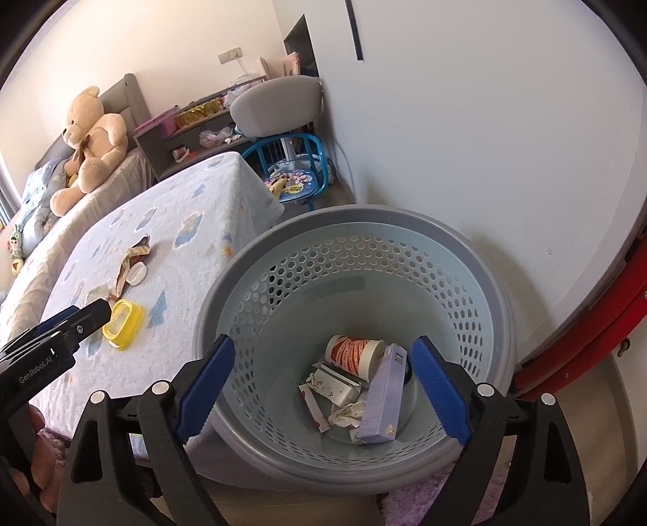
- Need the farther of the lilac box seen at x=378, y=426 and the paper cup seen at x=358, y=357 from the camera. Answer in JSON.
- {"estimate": "paper cup"}
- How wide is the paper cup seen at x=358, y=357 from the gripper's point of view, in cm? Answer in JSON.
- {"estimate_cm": 5.5}
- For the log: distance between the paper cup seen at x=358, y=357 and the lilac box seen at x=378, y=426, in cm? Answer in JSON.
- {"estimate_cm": 11.0}
